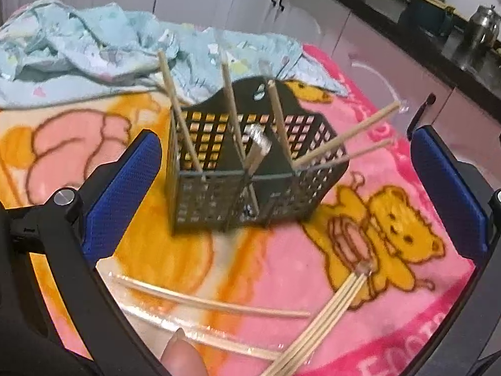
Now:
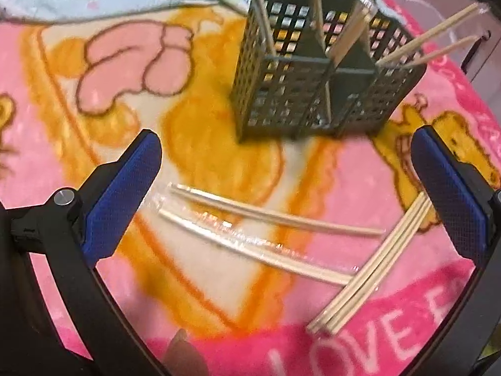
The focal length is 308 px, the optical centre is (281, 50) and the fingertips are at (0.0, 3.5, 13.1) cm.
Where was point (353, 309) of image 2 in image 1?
out of view
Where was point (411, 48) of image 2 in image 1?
[333, 146]
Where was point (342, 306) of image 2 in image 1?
out of view
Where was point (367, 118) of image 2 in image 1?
[295, 207]
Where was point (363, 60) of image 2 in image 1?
[280, 165]
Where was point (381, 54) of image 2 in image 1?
[307, 146]
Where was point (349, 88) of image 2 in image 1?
[270, 188]
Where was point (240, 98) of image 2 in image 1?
[170, 196]
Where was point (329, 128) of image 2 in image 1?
[257, 219]
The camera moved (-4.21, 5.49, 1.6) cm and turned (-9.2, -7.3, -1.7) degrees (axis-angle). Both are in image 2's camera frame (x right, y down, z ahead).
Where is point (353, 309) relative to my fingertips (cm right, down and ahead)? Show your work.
Match in image 1: out of view, so can't triangulate
Depth by eye ≈ 16.8 cm
Right of the camera ≈ 5.5 cm
Down from the camera ≈ 19.8 cm
Offset = (right, down, depth) - fingertips = (5.5, 19.8, 16.8) - (0.0, 3.5, 13.1) = (5.5, 16.3, 3.7) cm
Between the fingers? no
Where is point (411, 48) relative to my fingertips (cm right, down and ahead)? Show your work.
Match in image 1: (333, 146)
Lens distortion: too large to triangulate
Depth by eye ≈ 30.0 cm
Right of the camera ≈ 13.5 cm
Down from the camera ≈ -0.2 cm
Offset = (right, down, depth) - fingertips = (13.5, -0.2, 30.0) - (0.0, 3.5, 13.1) = (13.5, -3.7, 16.9) cm
Between the fingers? no
